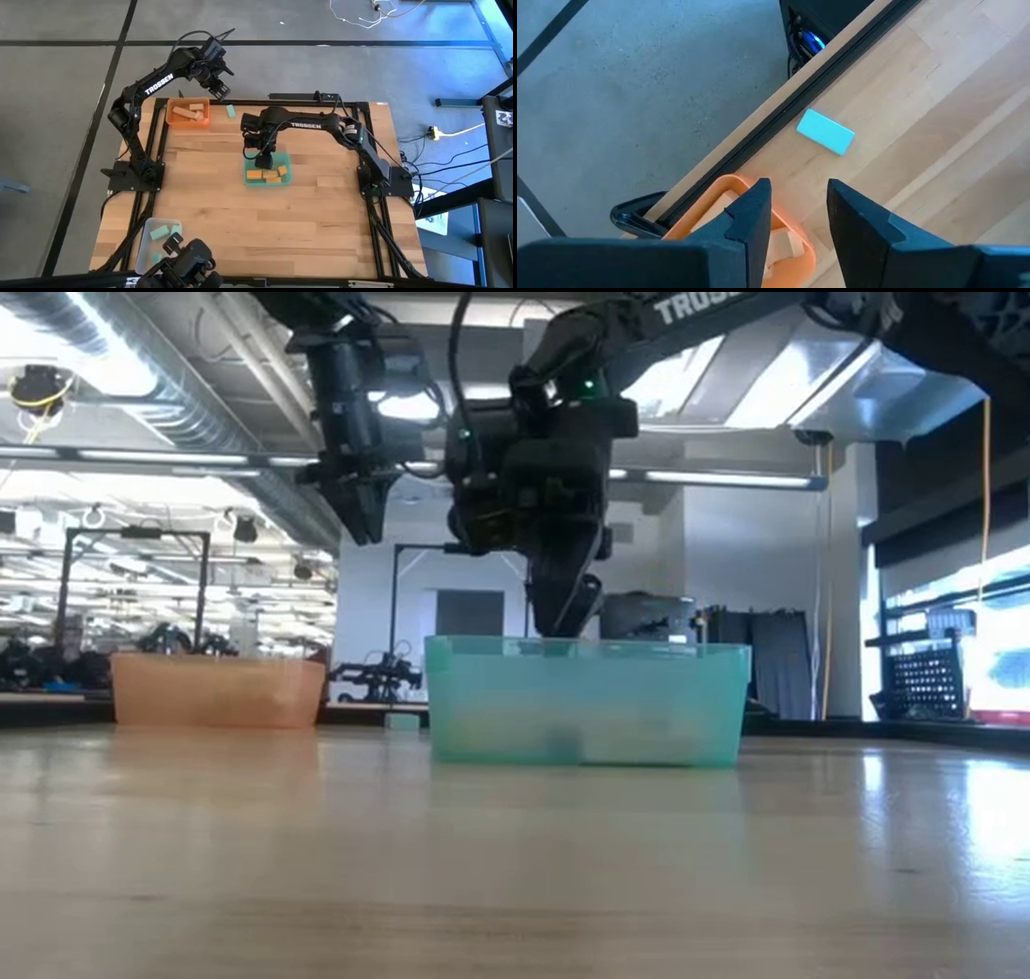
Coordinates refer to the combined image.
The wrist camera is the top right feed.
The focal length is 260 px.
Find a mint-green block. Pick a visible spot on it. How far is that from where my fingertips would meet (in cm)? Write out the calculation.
Where the fingertips would meet: pixel (800, 191), depth ≈ 11.0 cm
Mint-green block: pixel (825, 131), depth ≈ 29.7 cm
Ahead = object depth − fingertip depth = 29.7 − 11.0 = 18.7 cm
Right of the fingertips ≈ 4.7 cm
Down from the fingertips ≈ -3.6 cm
Total distance = √(ahead² + right² + down²) = √(18.7² + 4.7² + (-3.6)²) = 19.6 cm
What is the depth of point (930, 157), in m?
0.297
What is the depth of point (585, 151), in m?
1.198
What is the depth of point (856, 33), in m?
0.293
